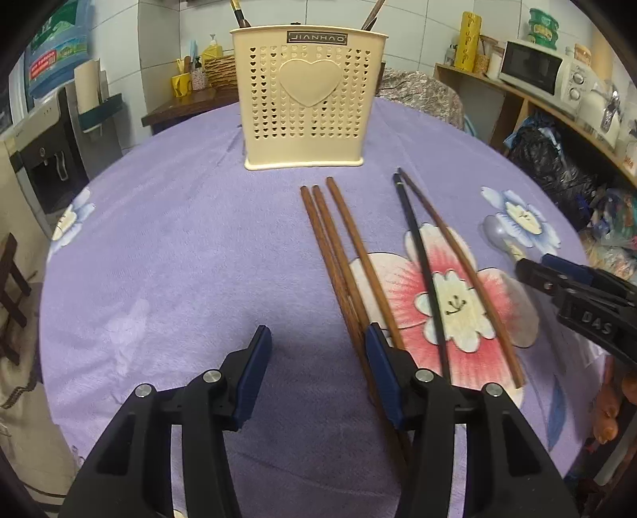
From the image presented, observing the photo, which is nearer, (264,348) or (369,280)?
(264,348)

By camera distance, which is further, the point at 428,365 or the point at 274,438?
the point at 428,365

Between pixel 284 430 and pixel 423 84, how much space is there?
92.9 centimetres

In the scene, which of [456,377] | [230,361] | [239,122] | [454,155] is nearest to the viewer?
[230,361]

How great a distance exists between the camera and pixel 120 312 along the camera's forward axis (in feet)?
0.411

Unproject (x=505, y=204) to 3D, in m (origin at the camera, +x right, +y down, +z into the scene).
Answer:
(0.246, -0.083, 0.246)

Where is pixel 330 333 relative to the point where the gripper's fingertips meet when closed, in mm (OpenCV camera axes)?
(7, 2, 2)

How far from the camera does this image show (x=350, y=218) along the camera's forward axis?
0.193m

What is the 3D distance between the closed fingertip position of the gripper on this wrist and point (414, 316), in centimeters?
6.1

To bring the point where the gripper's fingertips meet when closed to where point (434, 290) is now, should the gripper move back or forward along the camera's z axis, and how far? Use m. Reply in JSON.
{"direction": "forward", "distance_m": 0.023}

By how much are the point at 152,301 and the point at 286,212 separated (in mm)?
125

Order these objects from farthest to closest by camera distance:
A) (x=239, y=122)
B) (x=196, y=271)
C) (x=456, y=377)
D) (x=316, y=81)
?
(x=239, y=122), (x=316, y=81), (x=196, y=271), (x=456, y=377)

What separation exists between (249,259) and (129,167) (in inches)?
11.19

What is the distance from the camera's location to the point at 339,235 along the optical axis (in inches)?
7.16

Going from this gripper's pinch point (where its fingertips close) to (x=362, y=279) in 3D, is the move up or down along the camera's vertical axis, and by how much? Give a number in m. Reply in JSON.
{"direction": "up", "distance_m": 0.027}

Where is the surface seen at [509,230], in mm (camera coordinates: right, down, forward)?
(212, -42, 210)

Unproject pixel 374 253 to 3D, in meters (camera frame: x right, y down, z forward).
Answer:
(0.040, -0.010, 0.173)

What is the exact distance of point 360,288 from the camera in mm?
153

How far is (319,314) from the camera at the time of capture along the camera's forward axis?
0.139 metres

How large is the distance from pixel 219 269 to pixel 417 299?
5.25 inches

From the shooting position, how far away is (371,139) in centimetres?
31.7

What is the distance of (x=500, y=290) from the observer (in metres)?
0.157

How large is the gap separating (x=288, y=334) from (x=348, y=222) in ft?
0.331

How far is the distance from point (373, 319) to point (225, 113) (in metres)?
0.476

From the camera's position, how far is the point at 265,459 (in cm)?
8.6

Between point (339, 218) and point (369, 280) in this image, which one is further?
point (339, 218)

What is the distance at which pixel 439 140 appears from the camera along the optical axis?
0.361 m
